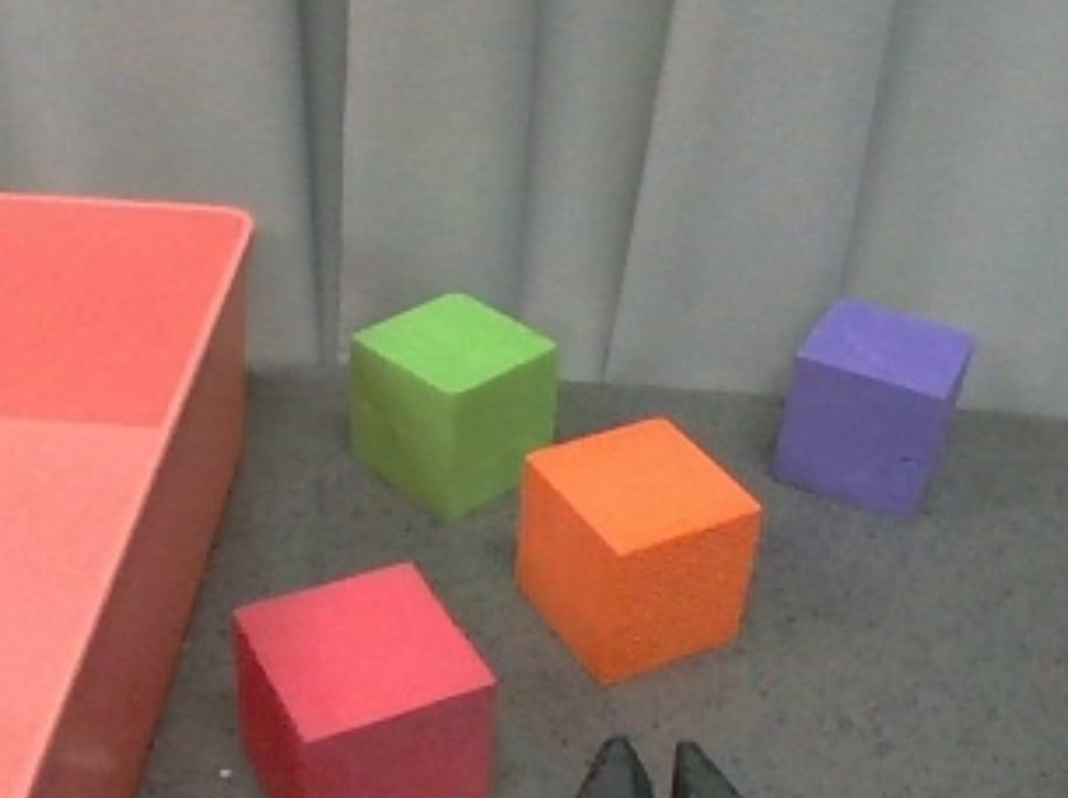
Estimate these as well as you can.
1. If a gripper meant to grasp the rightmost of the purple cube at (873, 376) or the pink cube at (369, 694) in the image slipped onto the other one, which did it end up grasping? Format: JSON
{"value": "the pink cube"}
2. If the image is turned a quarter turn clockwise, does the pink cube at (369, 694) end up higher or lower than the purple cube at (873, 376)? Format: JSON
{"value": "higher"}
